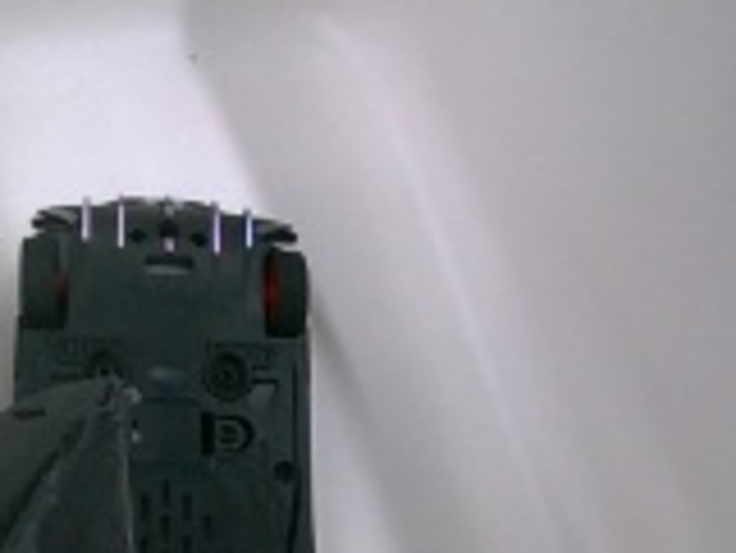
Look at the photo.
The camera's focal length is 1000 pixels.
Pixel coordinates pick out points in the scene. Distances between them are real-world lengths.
* **direct distance pixel 358,70–pixel 317,441:** 12 cm
* **range to pixel 587,377:** 27 cm
* **pixel 317,441 or pixel 112,294 farther away:** Pixel 317,441
* **pixel 112,294 to pixel 267,514 straight line:** 6 cm
* **distance from camera to pixel 358,70:** 31 cm
* **depth reading for pixel 573,313:** 27 cm
